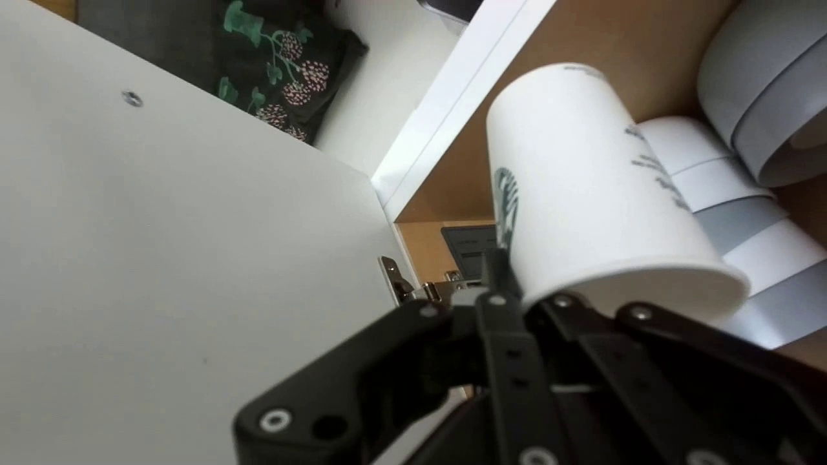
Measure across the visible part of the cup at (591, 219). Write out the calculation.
Actual size ≈ 6.0 cm
Edge pixels: (514, 274), (664, 168)
Apparent size = √((664 - 514)² + (274 - 168)²) = 184 px
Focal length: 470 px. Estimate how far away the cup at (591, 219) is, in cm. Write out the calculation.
Depth = focal length × actual size / apparent size = 470 × 6.0 / 184 = 15.3 cm
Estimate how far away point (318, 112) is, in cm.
121.9
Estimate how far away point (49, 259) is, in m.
0.154
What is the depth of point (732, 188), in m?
0.356
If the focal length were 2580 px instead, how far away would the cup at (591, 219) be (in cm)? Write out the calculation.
Depth = focal length × actual size / apparent size = 2580 × 6.0 / 184 = 84.1 cm
